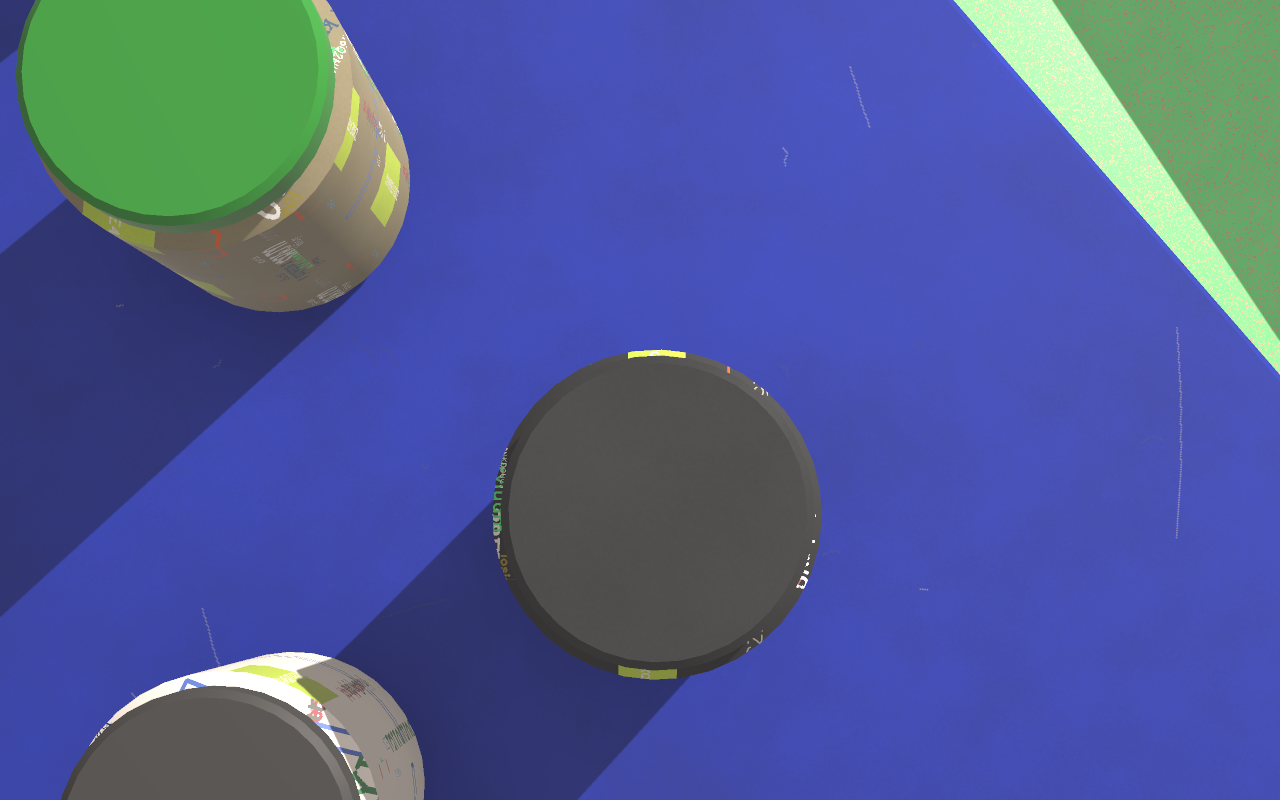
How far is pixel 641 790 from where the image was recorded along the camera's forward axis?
60.9 centimetres

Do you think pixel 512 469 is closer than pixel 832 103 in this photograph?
Yes

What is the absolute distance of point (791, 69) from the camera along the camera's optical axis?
626mm

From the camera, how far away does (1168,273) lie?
62.1 cm

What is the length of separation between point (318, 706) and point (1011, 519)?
8.90 inches

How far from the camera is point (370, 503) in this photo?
61.6cm

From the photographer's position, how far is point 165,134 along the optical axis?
1.552 ft

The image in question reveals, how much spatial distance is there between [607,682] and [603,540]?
0.16 meters

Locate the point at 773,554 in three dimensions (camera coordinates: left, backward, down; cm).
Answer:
(-3.1, -46.5, 3.5)

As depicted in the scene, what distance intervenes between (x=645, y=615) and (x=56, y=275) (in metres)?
0.26

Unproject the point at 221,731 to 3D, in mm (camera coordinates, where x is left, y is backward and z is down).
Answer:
(100, -485, 79)

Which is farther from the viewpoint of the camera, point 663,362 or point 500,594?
point 500,594

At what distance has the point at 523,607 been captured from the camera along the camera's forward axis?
0.48 metres

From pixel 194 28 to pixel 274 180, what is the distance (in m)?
0.04

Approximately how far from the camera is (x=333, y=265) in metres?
0.57

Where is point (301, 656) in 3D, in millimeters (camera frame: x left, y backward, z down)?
(98, -587, 74)

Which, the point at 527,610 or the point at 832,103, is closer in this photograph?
the point at 527,610

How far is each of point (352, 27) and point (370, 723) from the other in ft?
0.72

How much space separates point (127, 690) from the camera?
612 millimetres

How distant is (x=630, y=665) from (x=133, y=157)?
6.51 inches

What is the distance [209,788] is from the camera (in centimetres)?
48.4
